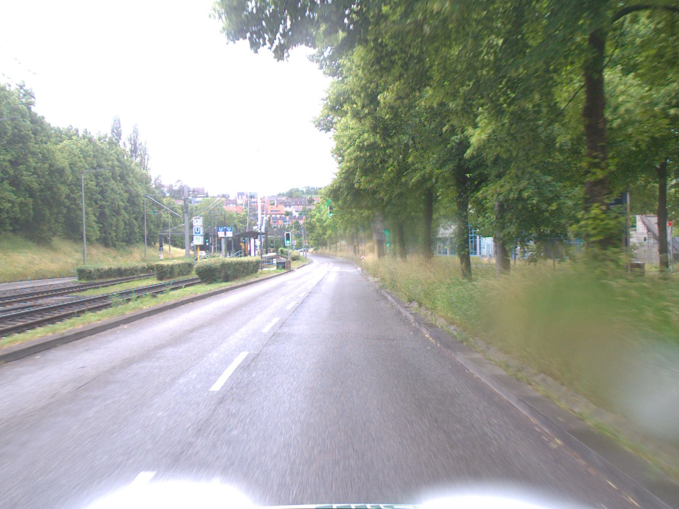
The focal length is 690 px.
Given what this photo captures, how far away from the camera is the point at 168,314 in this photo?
18.2m

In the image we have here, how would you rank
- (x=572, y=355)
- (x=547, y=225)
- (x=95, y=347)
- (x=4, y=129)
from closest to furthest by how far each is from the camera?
(x=572, y=355)
(x=95, y=347)
(x=547, y=225)
(x=4, y=129)

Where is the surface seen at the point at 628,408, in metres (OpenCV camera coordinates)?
(2.38, 1.21, 5.67)

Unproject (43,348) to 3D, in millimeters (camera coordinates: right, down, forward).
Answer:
(-4716, 1425, 10893)

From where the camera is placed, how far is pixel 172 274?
4564cm

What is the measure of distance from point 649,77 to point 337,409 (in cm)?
782

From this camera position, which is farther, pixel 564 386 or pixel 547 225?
pixel 547 225

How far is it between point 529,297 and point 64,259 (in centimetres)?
7169

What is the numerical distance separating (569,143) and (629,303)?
9446 mm

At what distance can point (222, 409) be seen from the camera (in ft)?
23.0

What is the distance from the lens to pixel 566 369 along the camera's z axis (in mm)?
6999

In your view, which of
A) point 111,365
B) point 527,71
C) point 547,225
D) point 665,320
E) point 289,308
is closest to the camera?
point 665,320

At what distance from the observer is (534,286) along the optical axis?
8.56 metres

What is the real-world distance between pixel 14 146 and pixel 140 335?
60.2 metres

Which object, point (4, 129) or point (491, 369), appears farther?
point (4, 129)

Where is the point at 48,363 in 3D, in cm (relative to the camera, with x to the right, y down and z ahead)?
(-422, 151, 992)

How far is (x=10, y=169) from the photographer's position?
6353cm

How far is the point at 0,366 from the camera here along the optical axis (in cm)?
940

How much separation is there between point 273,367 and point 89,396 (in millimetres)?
2785

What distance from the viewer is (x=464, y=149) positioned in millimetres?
18091

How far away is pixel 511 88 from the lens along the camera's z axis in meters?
11.2

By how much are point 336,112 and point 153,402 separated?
491 inches

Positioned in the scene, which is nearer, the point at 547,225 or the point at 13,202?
the point at 547,225
